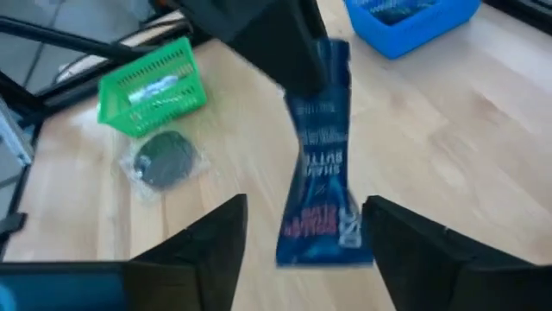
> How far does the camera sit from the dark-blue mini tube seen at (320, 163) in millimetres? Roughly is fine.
About 114 mm
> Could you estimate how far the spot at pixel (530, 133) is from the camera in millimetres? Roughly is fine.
About 263 mm
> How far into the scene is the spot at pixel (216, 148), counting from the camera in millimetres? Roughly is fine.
About 364 mm
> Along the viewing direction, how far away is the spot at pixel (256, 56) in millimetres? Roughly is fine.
About 104 mm
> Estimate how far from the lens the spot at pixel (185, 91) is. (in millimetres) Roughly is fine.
About 391 mm
